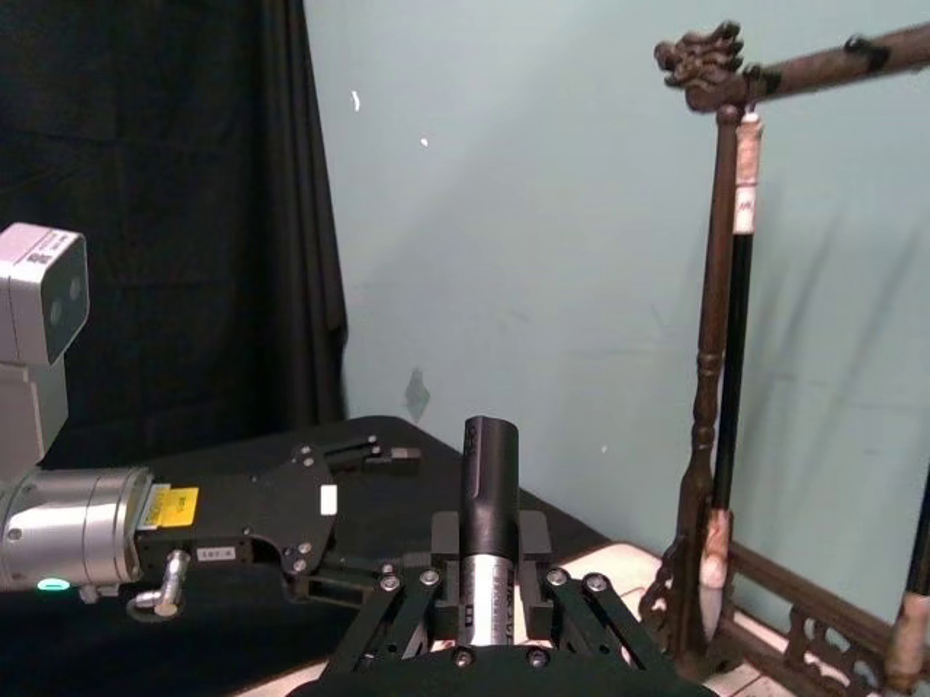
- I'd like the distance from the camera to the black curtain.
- approximately 79.6 cm
